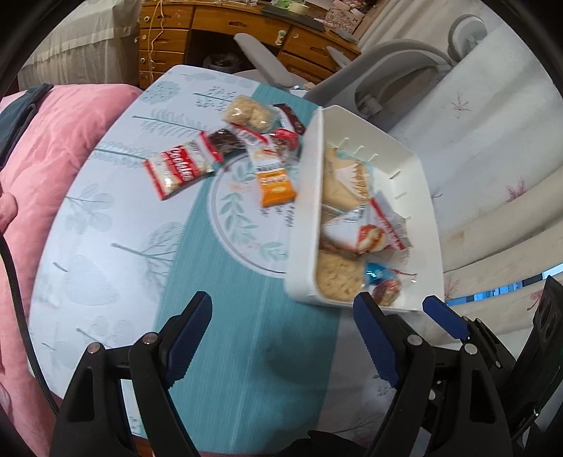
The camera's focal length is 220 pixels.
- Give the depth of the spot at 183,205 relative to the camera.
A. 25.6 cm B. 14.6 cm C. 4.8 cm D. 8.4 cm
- A
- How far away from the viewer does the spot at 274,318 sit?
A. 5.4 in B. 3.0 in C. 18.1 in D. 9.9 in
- D
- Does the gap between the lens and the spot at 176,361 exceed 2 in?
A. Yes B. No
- A
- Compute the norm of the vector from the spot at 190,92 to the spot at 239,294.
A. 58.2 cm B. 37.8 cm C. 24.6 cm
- B
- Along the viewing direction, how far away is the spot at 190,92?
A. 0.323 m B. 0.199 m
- A
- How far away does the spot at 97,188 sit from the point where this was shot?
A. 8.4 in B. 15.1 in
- A
